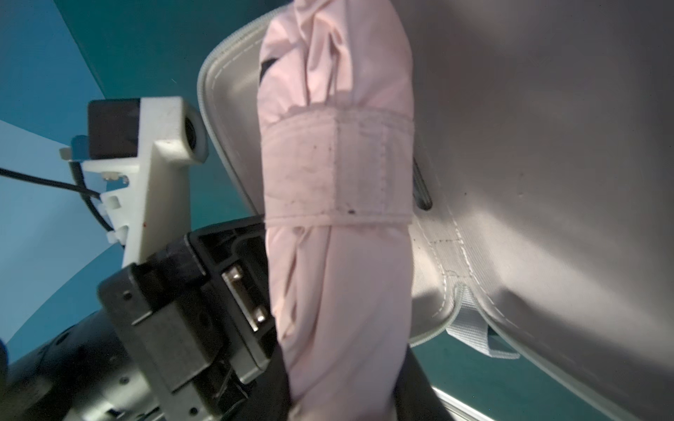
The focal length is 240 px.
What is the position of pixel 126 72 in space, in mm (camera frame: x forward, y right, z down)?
(272, -243, -136)

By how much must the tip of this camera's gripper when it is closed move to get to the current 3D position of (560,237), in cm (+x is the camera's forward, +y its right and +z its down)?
(0.5, 9.4, -3.5)

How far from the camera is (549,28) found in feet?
0.24

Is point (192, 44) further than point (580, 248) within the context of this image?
Yes

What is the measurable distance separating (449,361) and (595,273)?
11.3 centimetres

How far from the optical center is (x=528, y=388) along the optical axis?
14.5 cm

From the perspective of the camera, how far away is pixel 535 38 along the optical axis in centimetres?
7.6

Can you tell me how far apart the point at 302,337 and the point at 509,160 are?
0.10 meters

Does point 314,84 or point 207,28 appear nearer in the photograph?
point 314,84

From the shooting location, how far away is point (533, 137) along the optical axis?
0.291ft

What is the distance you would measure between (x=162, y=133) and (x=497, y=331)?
202 mm

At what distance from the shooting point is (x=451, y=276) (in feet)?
0.46

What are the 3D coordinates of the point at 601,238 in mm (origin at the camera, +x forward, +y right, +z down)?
(92, 103, 14)

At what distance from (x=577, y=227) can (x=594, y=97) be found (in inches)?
1.90

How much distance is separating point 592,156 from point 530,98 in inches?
1.11

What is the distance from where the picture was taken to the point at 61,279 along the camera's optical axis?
0.38 meters

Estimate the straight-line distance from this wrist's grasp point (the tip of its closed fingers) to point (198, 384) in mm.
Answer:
61

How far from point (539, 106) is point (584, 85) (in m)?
0.01

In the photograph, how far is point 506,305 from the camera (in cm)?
12.8

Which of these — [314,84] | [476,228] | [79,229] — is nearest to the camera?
[314,84]

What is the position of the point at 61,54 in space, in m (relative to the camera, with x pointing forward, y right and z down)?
(0.317, -0.372, -0.181)

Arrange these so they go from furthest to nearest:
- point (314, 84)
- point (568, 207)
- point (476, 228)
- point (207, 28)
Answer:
point (207, 28), point (476, 228), point (568, 207), point (314, 84)

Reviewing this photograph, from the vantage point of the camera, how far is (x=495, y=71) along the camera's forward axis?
0.279 feet

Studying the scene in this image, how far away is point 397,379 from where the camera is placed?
2.73 inches

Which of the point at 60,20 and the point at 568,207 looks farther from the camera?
the point at 60,20

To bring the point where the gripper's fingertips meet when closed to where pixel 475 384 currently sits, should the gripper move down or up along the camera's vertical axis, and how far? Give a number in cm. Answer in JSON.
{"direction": "down", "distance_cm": 7.3}

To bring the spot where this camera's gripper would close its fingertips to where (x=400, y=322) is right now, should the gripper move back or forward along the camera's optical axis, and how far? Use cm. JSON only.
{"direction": "back", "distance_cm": 2.9}
